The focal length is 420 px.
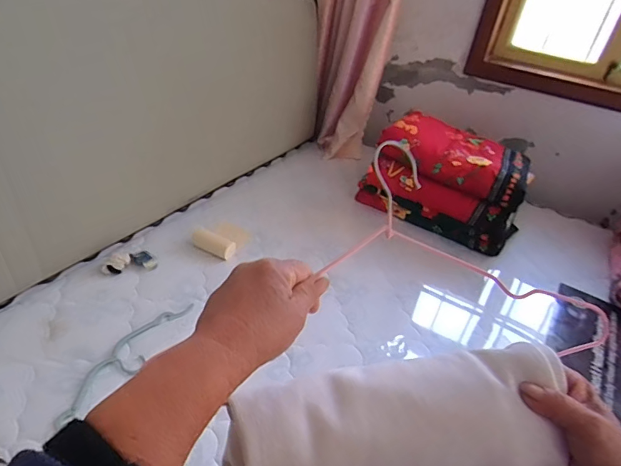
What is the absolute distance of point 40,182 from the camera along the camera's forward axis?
964mm

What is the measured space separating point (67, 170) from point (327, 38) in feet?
3.705

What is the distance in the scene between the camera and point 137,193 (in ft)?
4.032

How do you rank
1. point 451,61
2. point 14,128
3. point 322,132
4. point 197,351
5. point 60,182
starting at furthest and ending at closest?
point 322,132
point 451,61
point 60,182
point 14,128
point 197,351

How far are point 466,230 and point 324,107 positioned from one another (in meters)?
0.810

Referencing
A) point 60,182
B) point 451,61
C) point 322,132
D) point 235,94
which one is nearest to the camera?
point 60,182

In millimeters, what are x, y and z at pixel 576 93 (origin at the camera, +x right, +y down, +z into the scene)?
(1076, -565, 1699)

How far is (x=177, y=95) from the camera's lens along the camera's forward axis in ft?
4.185

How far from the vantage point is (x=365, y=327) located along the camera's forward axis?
3.577ft

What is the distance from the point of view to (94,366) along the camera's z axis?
892 millimetres

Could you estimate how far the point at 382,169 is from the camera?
1453 millimetres

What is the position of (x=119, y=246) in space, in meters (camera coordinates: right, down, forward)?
(-0.551, 0.039, 1.212)

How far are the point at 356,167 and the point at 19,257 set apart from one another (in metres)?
1.269

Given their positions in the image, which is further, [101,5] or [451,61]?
[451,61]

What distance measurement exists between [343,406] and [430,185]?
1178mm

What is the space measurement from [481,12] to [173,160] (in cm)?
116.0

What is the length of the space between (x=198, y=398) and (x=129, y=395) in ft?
0.115

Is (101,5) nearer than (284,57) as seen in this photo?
Yes

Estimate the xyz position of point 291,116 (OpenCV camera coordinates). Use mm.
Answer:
(-76, -467, 1683)

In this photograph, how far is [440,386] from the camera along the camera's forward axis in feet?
1.050

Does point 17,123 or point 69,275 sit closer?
point 17,123

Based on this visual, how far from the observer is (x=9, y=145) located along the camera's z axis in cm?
87.9

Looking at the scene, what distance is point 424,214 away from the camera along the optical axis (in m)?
1.452
